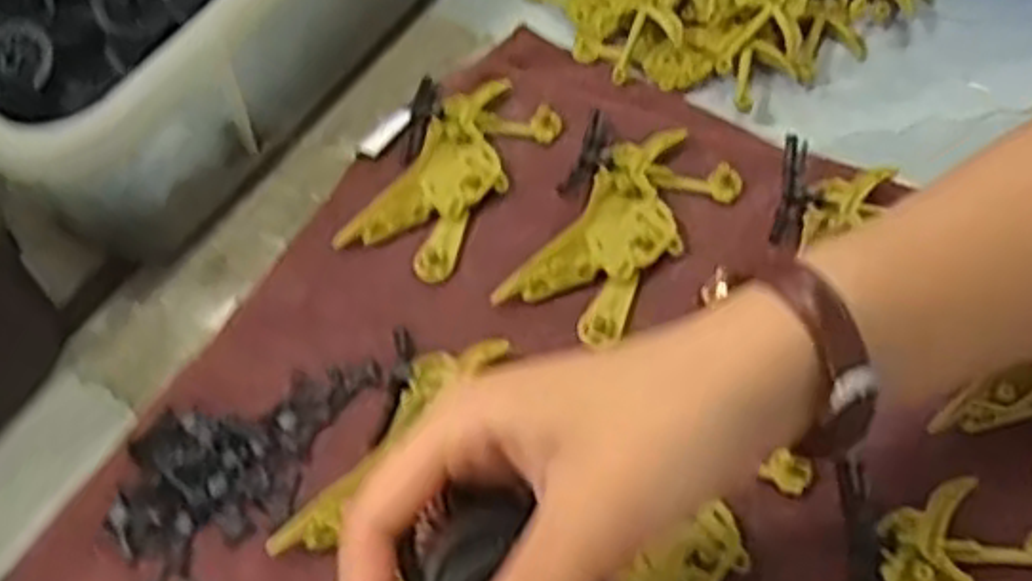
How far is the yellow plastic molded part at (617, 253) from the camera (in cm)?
44.7
